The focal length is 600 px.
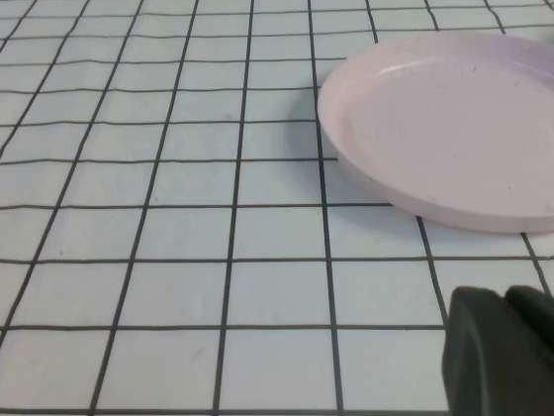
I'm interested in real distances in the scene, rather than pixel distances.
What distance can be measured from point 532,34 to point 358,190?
23.4 centimetres

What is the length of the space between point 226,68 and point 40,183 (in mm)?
161

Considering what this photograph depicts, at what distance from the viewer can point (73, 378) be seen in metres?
0.25

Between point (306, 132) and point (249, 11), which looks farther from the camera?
point (249, 11)

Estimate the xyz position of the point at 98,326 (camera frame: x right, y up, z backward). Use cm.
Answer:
(-7.9, -5.2, -26.5)

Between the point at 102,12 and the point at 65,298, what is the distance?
1.030 ft

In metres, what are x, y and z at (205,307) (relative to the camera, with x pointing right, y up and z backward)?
(-0.033, -0.045, -0.272)

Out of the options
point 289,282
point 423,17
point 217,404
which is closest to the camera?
point 217,404

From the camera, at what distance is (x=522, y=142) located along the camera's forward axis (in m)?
0.36

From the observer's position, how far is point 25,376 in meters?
0.25

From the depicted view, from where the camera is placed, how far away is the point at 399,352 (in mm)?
254

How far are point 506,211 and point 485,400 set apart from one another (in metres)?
0.26

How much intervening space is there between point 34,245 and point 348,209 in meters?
0.16

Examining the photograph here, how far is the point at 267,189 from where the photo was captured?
0.33m

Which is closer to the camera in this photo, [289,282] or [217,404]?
[217,404]

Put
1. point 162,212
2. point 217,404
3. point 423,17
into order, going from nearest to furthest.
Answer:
point 217,404, point 162,212, point 423,17

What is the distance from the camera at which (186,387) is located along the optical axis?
0.24 m

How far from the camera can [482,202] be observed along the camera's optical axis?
31.8 cm

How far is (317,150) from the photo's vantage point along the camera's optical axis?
1.178ft

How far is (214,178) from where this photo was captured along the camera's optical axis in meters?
0.34

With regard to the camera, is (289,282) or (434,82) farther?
(434,82)

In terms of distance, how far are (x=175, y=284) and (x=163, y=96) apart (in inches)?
6.68

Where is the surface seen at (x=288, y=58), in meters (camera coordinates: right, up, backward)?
(0.008, 0.110, -0.443)
